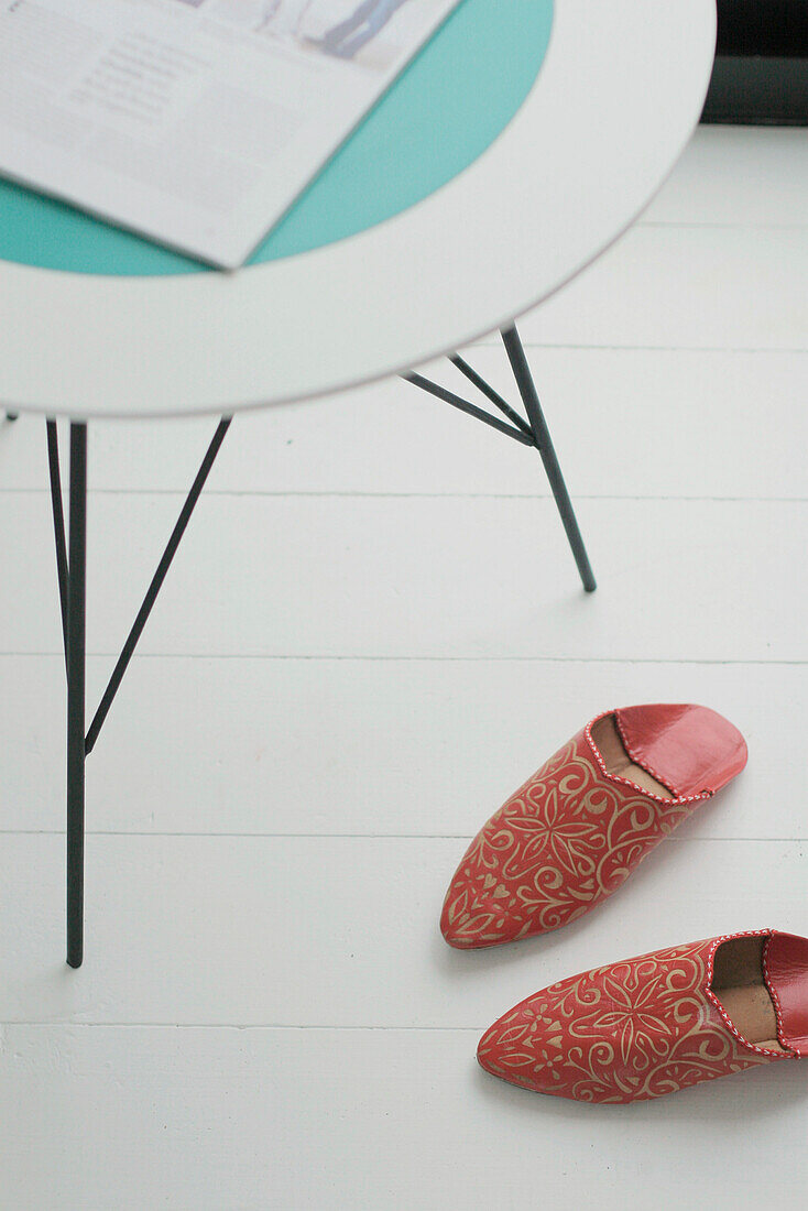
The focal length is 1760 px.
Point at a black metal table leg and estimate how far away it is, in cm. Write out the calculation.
Pixel: (76, 678)
Endpoints: (76, 426), (76, 964)
Size in pixels = 964 - 426 = 538 px
True size ≈ 32.2 cm
Distance from the camera = focal length · true size / size in pixels = 1760 · 32.2 / 538 = 105.3 cm
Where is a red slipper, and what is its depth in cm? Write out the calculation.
Pixel: (587, 821)
Endpoints: (444, 935), (720, 715)
Size in pixels = √((720 - 444)² + (935 - 715)²) = 353 px
True size ≈ 24.3 cm
Distance from the camera = focal length · true size / size in pixels = 1760 · 24.3 / 353 = 121.2 cm
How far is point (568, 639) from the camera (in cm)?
136.1
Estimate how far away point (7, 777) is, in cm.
128.3
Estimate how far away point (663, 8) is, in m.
1.057
